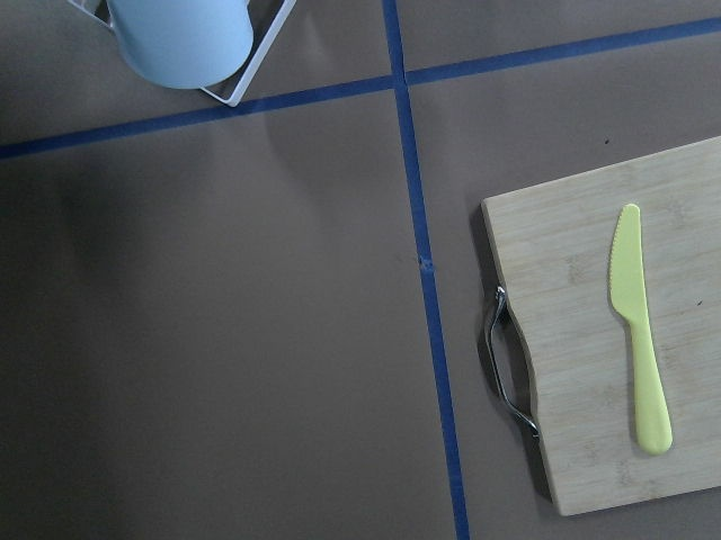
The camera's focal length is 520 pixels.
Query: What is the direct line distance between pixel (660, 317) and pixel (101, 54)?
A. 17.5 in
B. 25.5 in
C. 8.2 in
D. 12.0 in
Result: A
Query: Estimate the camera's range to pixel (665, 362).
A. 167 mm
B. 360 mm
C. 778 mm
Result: B
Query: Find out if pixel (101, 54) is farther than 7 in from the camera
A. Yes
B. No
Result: A
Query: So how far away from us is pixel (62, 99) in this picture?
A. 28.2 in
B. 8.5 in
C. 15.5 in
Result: C
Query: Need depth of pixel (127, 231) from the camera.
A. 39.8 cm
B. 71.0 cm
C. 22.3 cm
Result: A
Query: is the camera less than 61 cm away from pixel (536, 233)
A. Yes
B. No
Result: A
